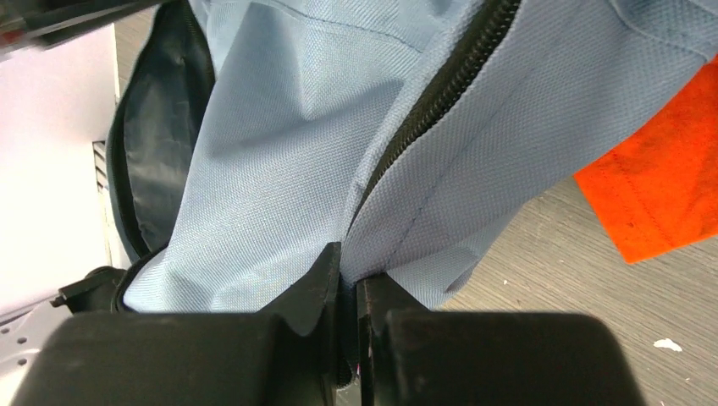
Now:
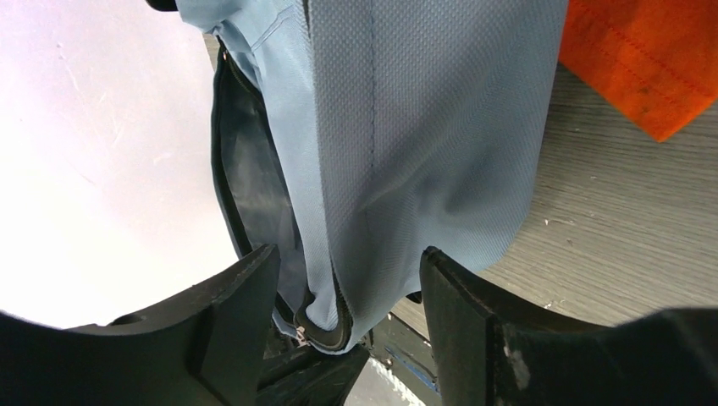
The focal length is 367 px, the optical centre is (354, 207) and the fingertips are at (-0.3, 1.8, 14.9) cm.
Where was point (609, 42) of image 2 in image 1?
[618, 181]
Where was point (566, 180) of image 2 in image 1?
[538, 256]
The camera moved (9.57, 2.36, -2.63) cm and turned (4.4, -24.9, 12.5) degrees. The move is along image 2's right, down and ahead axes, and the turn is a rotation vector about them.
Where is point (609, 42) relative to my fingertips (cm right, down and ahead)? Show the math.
Same point in image 1: (618, 181)
Lens distortion: small
Corrected for the turn = (618, 181) rotated by (-4.4, 24.9, -12.5) degrees = (975, 86)
Parallax in x = 975 - 609 = 366 px
Pixels from centre = 975 - 354 = 621 px
Depth = (focal length · move right - pixels from centre · move ahead) / parallax = (367 · 9.57 - 621 · (-2.63)) / 366 = (3512.19 - (-1633.23)) / 366 = 5145.42 / 366 = 14.1 cm
Right of the camera = (x - centre x) · depth / focal length = (609 - 354) · 14.1 / 367 = 9.8 cm
Down from the camera = (y - centre y) · depth / focal length = (42 - 207) · 14.1 / 367 = -6.3 cm
Offset = (right, down, depth) - fingertips = (9.8, -6.3, 14.1) - (-0.3, 1.8, 14.9) = (10.1, -8.1, -0.8) cm
Between the fingers? no
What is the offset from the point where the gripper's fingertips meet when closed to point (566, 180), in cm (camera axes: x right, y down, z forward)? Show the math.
Same point in image 1: (538, 256)
Lens distortion: small
Corrected for the turn = (538, 256) rotated by (-4.4, 24.9, -12.5) degrees = (834, 231)
Parallax in x = 834 - 566 = 268 px
Pixels from centre = 834 - 354 = 480 px
Depth = (focal length · move right - pixels from centre · move ahead) / parallax = (367 · 9.57 - 480 · (-2.63)) / 268 = (3512.19 - (-1262.4)) / 268 = 4774.59 / 268 = 17.8 cm
Right of the camera = (x - centre x) · depth / focal length = (566 - 354) · 17.8 / 367 = 10.3 cm
Down from the camera = (y - centre y) · depth / focal length = (180 - 207) · 17.8 / 367 = -1.3 cm
Offset = (right, down, depth) - fingertips = (10.3, -1.3, 17.8) - (-0.3, 1.8, 14.9) = (10.6, -3.1, 2.9) cm
Between the fingers? no
